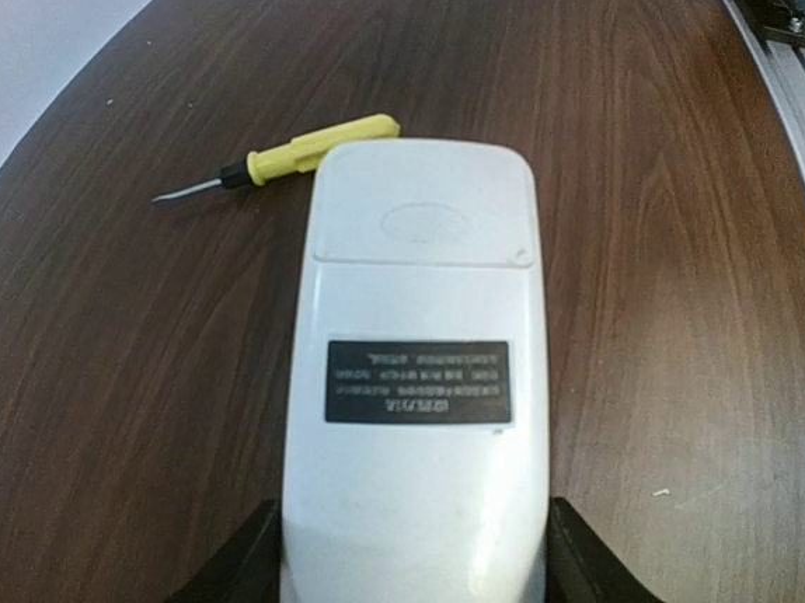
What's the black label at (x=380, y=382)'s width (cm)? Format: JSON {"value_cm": 1.6}
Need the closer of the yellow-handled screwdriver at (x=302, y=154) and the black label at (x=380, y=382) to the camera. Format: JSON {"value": "black label"}
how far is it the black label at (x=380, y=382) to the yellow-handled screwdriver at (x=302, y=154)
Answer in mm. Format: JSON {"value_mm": 175}
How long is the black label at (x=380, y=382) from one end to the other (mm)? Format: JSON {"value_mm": 36}
